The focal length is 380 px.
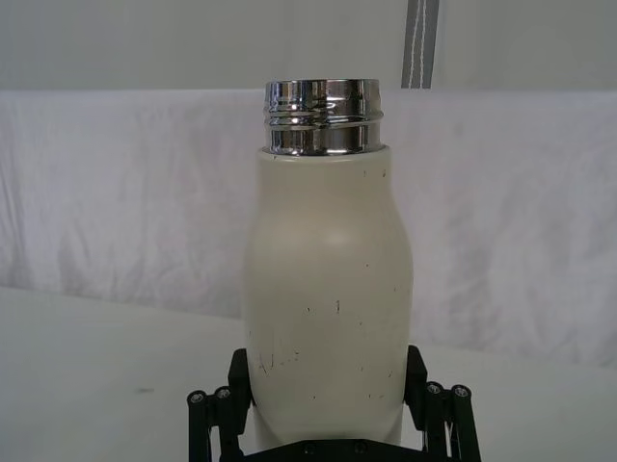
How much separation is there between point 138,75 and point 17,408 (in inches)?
25.96

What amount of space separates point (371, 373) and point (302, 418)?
31mm

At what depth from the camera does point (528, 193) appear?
0.466 meters

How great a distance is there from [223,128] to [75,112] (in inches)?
9.59

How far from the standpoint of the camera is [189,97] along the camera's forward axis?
20.76 inches

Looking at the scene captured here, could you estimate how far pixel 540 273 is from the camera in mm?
487

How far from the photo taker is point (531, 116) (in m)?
0.445

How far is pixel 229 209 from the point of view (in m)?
0.553

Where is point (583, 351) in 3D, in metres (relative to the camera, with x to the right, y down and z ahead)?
(0.361, 0.153, 0.499)

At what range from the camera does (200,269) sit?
1.940 ft

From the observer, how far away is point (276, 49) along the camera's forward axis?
0.712 m

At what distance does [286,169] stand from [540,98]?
1.473 ft

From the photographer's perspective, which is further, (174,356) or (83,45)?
(83,45)

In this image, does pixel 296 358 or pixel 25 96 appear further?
pixel 25 96

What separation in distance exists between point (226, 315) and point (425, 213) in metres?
0.341

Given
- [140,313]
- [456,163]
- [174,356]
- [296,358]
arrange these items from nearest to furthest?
1. [296,358]
2. [174,356]
3. [456,163]
4. [140,313]

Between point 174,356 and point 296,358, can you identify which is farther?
point 174,356

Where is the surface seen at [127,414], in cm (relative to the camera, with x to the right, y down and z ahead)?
(-17.1, 16.6, 35.1)

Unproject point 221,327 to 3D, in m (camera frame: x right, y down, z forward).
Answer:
(-0.121, 0.122, 0.509)

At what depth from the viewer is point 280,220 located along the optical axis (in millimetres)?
123

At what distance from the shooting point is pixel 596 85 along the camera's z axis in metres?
0.614

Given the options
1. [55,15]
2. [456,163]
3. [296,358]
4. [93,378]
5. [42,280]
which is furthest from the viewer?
[55,15]

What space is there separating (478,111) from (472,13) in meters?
0.291
